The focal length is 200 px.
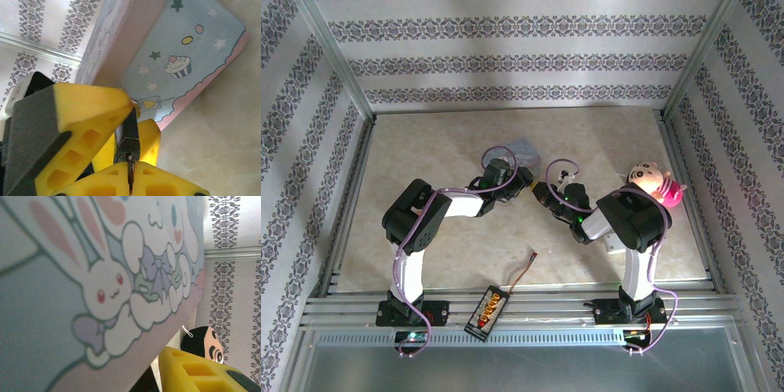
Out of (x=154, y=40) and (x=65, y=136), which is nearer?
(x=65, y=136)

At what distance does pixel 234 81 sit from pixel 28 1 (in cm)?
60.1

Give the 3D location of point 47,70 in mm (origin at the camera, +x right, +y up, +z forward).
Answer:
(-323, 106, 748)

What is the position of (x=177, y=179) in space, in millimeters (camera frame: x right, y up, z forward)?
(18, -30, 73)

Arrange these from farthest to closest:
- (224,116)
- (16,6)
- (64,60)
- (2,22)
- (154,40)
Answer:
1. (64,60)
2. (2,22)
3. (16,6)
4. (224,116)
5. (154,40)

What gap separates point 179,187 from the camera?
0.222 feet

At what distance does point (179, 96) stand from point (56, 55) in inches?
28.48

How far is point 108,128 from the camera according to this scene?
0.096m

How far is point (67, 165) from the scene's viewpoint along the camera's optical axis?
0.089 meters

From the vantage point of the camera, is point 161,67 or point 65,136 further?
point 161,67

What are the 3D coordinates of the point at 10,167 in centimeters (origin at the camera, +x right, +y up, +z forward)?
(-5.2, -3.0, 8.3)

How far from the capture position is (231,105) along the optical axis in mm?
127

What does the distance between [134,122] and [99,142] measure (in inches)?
0.87

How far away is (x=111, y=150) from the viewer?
14.0cm

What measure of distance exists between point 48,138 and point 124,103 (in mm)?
39

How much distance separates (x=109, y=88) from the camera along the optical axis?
0.351 feet

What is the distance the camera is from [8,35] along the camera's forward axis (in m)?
0.687

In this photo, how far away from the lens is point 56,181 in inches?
3.50

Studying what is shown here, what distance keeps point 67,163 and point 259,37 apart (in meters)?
0.132

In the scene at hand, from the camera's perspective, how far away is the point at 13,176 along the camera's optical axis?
0.079m

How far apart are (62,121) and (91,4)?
1.723 ft

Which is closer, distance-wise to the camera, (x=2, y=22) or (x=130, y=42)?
(x=130, y=42)

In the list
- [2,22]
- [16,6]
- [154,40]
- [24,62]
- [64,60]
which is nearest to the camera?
[154,40]
